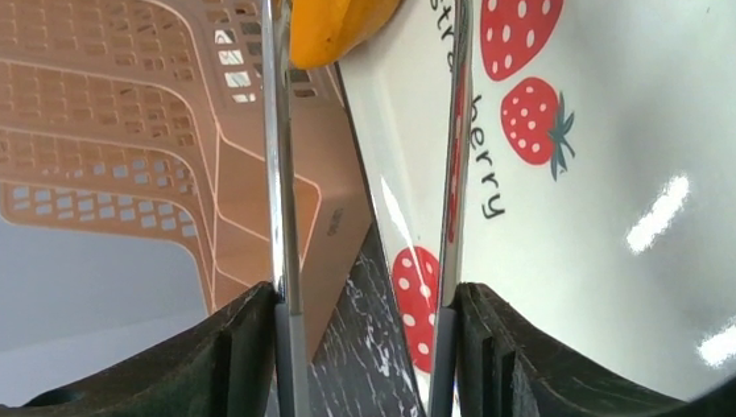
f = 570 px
The spot at pixel (310,153): more than 20 cm from the lens or not? Yes or no?
Answer: Yes
Given the spot at pixel (300,152) and the spot at pixel (318,325), return the one farther from the camera. Answer in a sentence.
Answer: The spot at pixel (318,325) is deeper.
Compute the depth of the spot at pixel (13,93) in camera coordinates. Answer in a sentence.
Answer: I'd say 52.3 cm.
I'd like the distance from the camera to the spot at pixel (17,145). Tell me briefly.
Answer: Looks like 58.4 cm.
From the camera's point of view, which is nearer: the spot at pixel (637,399) or the spot at pixel (643,95)? Answer in a sentence.
Answer: The spot at pixel (637,399) is the nearer one.
